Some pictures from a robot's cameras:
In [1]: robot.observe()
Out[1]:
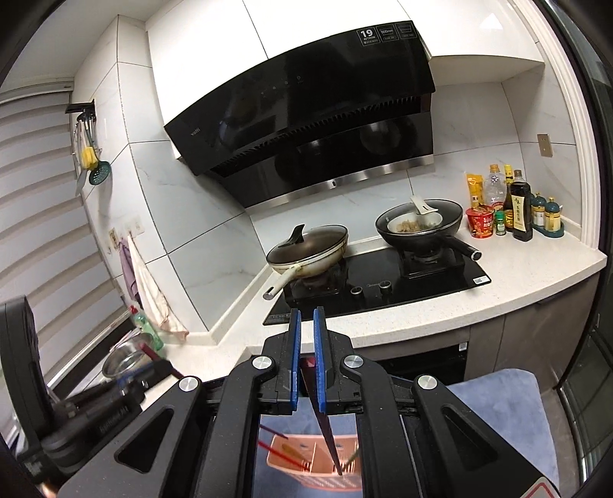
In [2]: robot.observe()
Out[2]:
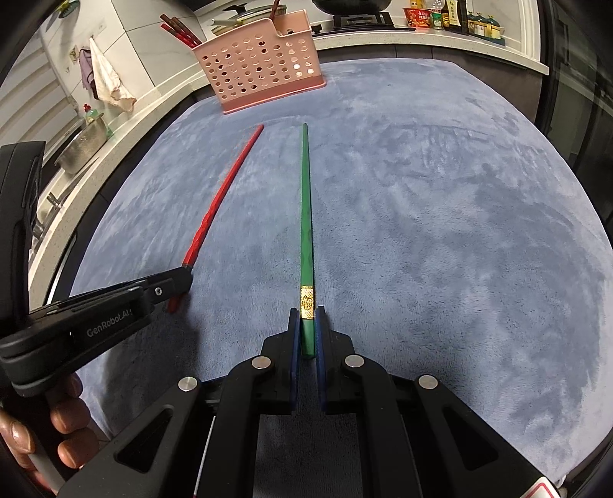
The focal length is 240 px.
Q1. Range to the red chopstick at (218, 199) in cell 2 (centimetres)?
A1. Its depth is about 20.3cm.

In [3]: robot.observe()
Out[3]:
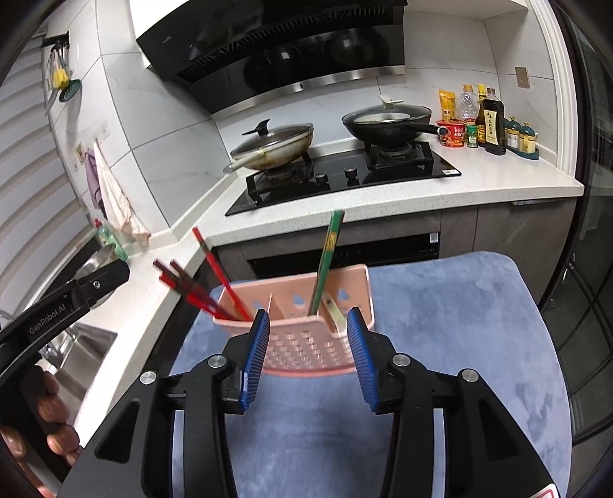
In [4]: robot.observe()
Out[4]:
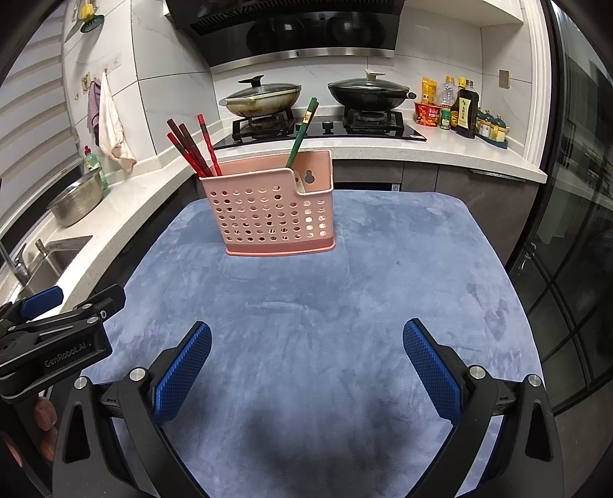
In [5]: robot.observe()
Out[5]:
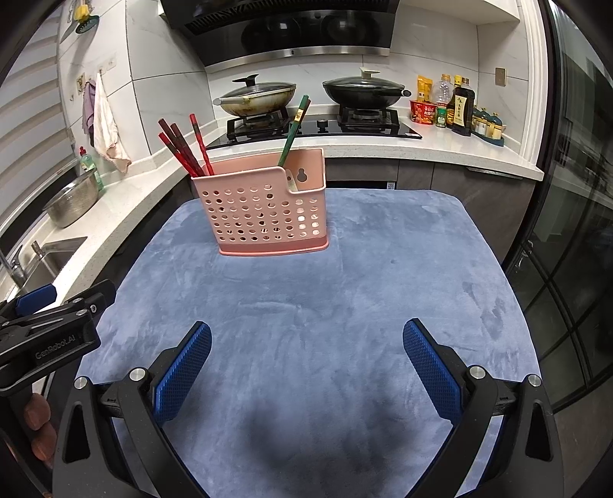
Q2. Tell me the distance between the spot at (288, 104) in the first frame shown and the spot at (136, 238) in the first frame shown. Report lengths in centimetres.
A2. Estimated: 66.4cm.

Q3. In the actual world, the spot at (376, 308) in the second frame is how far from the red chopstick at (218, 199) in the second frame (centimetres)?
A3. Roughly 16.5cm.

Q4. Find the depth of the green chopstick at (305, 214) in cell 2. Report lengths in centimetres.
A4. Close to 16.7cm.

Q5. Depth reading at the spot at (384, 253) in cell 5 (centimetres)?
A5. Looks like 35.7cm.

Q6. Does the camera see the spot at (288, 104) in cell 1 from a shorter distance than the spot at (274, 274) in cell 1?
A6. Yes

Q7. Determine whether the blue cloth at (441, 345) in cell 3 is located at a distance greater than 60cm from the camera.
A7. No

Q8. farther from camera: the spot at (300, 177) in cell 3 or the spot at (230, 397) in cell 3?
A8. The spot at (300, 177) in cell 3 is the farther one.

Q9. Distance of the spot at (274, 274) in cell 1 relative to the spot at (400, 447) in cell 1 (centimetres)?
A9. The distance is about 119.2cm.

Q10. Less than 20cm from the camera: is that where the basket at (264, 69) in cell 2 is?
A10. No

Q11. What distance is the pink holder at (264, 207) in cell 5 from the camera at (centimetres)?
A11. Maybe 31.8cm.

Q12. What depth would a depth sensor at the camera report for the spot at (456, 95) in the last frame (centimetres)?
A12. That's 67.9cm.

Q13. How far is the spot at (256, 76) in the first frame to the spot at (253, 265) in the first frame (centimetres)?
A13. They're about 82.7cm apart.

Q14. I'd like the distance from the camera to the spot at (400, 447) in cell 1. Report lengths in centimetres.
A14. Somewhere near 4.0cm.

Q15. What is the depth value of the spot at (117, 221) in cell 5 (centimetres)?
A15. It's roughly 42.1cm from the lens.

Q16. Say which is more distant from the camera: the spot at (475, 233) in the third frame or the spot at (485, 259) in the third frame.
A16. The spot at (475, 233) in the third frame, by depth.

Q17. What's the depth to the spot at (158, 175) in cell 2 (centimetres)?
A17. Estimated at 29.2cm.

